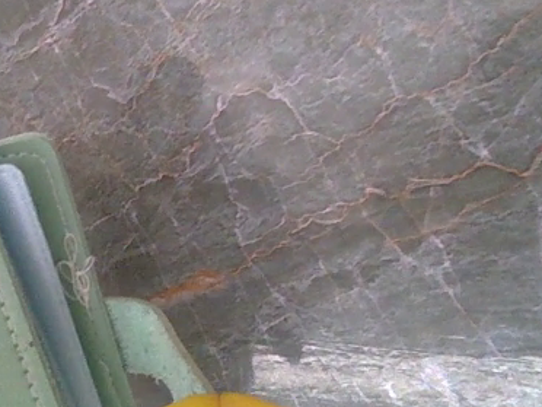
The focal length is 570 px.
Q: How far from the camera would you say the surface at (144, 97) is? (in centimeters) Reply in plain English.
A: Relative to the camera, the surface at (144, 97) sits at a depth of 15.6 cm.
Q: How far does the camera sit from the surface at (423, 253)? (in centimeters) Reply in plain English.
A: Along the camera's viewing axis, the surface at (423, 253) is 13.6 cm out.
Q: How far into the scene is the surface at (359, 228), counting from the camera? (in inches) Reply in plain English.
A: The z-distance from the camera to the surface at (359, 228) is 5.6 in.
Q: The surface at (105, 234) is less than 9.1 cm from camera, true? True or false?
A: false
